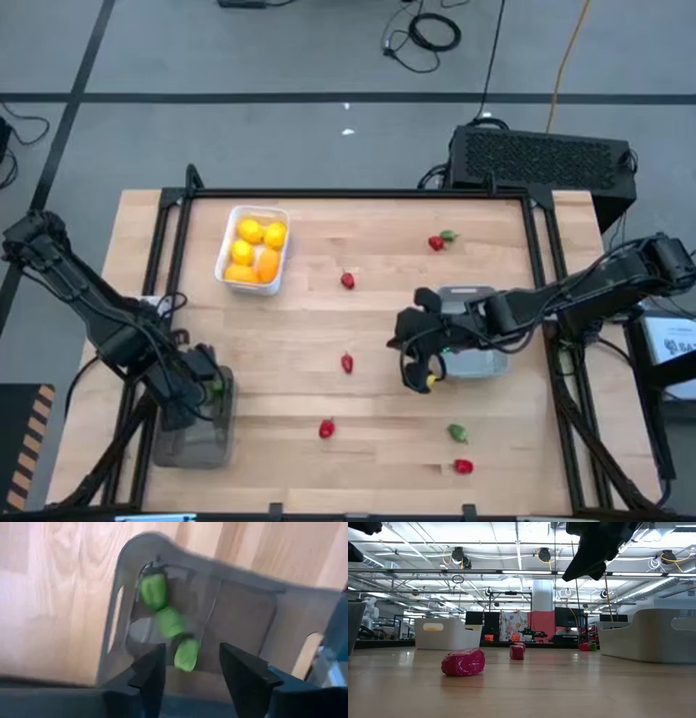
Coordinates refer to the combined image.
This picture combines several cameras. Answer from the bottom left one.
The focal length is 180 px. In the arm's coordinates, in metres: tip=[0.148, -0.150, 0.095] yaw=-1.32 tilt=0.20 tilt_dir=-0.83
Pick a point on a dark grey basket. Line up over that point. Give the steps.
Dark grey basket: at (238, 615)
Spot straight below the gripper: (172, 622)
Offset right in the image ≈ 0.089 m
Offset up in the image ≈ -0.001 m
Image right, in the arm's axes = (cos(yaw), sin(yaw)) = (cos(-1.32), sin(-1.32)) = (0.248, -0.969)
Image up, in the arm's axes = (-sin(yaw), cos(yaw)) = (0.969, 0.248)
Move = offset right × image right + offset up × image up = 0.089 × (0.248, -0.969) + (-0.001) × (0.969, 0.248) = (0.021, -0.086) m
New position = tip + move = (0.148, -0.150) + (0.021, -0.086) = (0.169, -0.236) m
Distance to move = √(0.021² + (-0.086)²) = 0.089 m
Lined up before the move (within 0.02 m)? 0.089 ≥ 0.02, so no
